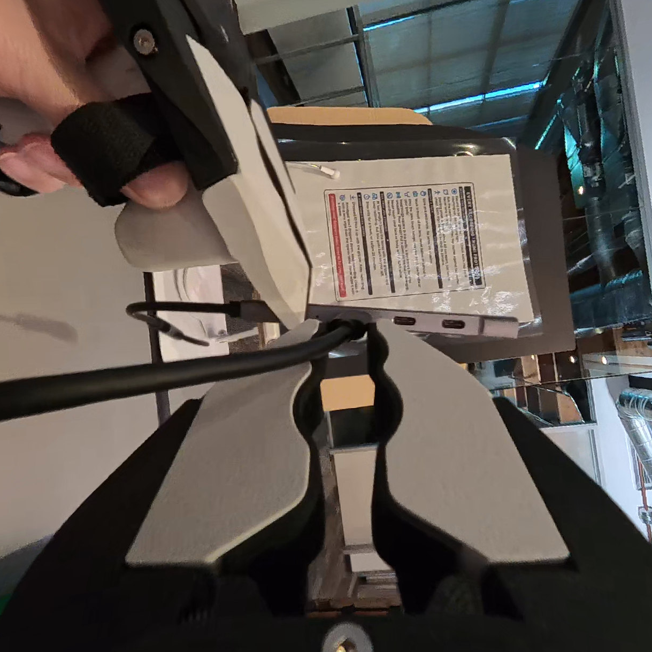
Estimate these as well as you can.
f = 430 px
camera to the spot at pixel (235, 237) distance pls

142 mm.

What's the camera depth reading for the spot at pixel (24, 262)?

350 mm.

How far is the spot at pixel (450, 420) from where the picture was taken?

87 mm.

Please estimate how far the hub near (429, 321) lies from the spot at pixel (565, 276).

548 mm.

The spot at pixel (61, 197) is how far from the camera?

397 mm.

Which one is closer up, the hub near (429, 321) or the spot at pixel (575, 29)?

The hub near (429, 321).

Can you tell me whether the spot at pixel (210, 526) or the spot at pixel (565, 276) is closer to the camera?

The spot at pixel (210, 526).

